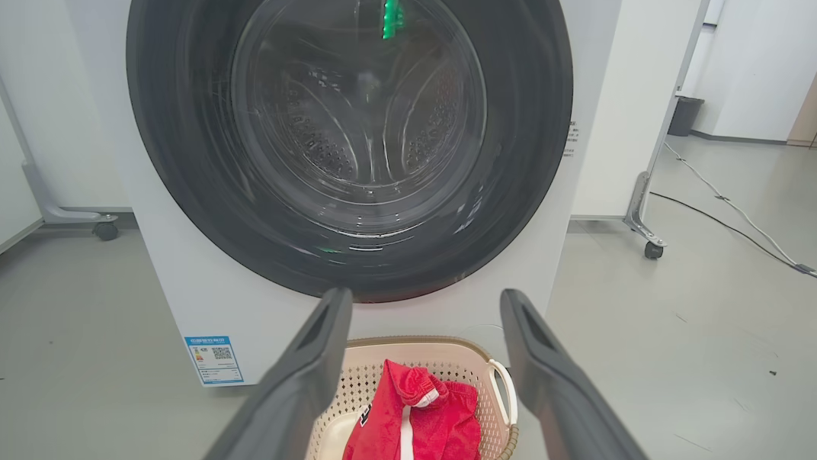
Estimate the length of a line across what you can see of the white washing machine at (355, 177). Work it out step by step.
Real span ~ 57.2 cm
Opposite edges: (122, 177), (577, 177)
Span in the image = 577 - 122 = 455 px
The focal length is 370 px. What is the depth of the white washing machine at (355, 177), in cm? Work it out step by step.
Depth = focal length * real span / span in the image = 370 * 57.2 / 455 = 46.5 cm
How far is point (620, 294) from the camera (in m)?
0.99
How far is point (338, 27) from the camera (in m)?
0.40
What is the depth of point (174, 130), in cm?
37.6
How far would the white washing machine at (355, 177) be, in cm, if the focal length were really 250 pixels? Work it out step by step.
Depth = focal length * real span / span in the image = 250 * 57.2 / 455 = 31.4 cm
